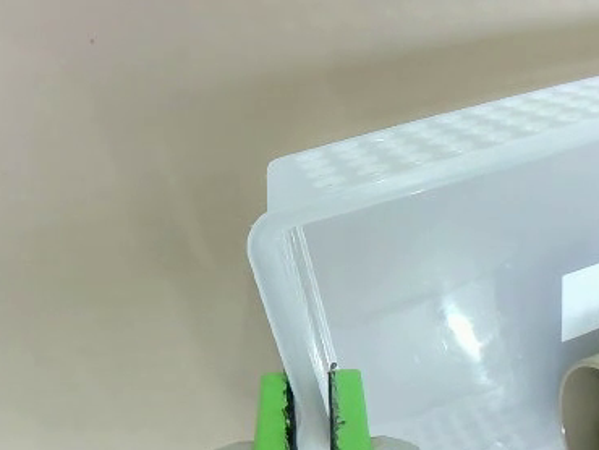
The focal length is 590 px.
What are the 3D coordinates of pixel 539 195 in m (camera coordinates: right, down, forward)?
(0.096, -0.012, 0.220)

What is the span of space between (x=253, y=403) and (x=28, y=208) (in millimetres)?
140

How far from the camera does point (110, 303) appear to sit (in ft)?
0.828

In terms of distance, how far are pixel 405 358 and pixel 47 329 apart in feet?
0.541

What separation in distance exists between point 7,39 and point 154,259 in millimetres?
112

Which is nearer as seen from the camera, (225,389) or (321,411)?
(321,411)

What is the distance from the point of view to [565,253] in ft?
0.755

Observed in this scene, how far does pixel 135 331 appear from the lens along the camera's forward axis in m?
0.258

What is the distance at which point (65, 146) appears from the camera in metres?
0.225

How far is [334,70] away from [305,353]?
120 millimetres

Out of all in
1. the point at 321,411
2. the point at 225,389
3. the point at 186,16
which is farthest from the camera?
the point at 225,389

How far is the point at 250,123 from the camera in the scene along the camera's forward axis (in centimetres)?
22.4

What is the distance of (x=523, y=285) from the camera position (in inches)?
9.19

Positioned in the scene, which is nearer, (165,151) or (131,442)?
(165,151)

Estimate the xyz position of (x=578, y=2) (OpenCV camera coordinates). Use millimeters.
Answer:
(113, -90, 208)

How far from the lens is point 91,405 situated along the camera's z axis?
275 mm

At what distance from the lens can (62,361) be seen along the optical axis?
0.264 meters
